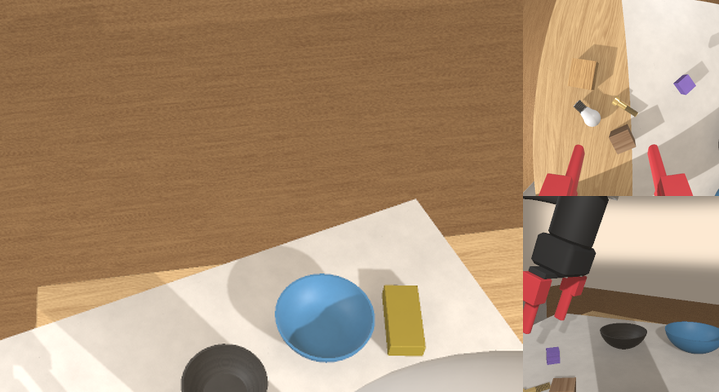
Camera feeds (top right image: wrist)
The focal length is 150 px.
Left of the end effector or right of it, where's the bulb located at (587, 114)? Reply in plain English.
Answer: It's left for the bulb located at (587, 114).
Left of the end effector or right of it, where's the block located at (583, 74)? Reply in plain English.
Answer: It's left for the block located at (583, 74).
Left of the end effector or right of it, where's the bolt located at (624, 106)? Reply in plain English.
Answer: It's right for the bolt located at (624, 106).
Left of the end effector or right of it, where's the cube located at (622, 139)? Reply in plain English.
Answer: It's right for the cube located at (622, 139).
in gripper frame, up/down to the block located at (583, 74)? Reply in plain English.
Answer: Move 4.2 cm up.
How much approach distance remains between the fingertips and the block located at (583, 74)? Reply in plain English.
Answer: I'd say 11.7 cm.
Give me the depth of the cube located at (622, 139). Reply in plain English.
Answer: The depth is 21.8 cm.
